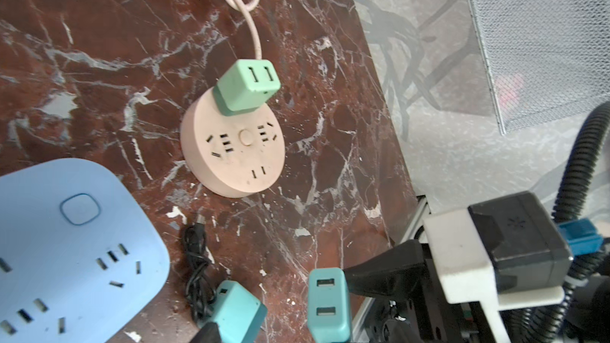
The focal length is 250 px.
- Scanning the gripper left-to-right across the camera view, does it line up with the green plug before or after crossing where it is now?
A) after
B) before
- B)
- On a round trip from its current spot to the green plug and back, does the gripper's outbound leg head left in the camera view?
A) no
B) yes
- B)
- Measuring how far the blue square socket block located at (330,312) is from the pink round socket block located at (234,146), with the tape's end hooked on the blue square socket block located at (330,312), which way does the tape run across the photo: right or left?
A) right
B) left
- B)
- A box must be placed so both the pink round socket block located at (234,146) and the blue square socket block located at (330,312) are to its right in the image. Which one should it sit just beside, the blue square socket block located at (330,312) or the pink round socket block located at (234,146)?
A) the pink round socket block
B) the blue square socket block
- A)
